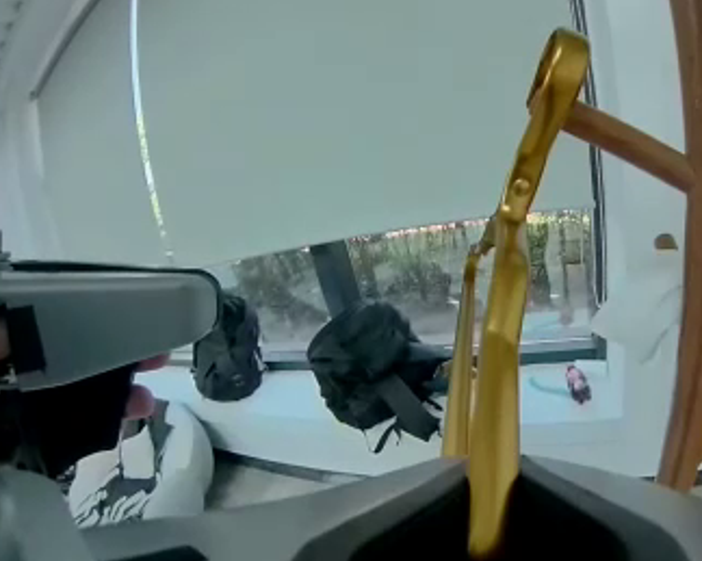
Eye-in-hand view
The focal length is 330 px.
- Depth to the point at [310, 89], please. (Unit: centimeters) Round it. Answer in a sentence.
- From where the picture was taken, the point at [310, 89] is about 98 cm away.
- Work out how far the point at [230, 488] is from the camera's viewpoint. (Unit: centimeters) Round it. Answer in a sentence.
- In this image, the depth of the point at [230, 488] is roughly 149 cm.
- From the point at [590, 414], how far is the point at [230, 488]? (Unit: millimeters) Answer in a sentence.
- distance from the point at [590, 414] to the point at [230, 488] is roughly 1604 mm
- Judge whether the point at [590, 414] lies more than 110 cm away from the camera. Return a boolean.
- false
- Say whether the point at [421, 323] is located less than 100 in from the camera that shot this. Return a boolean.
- true
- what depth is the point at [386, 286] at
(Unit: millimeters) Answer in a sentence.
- Relative to the camera, the point at [386, 286] sits at a depth of 1328 mm.
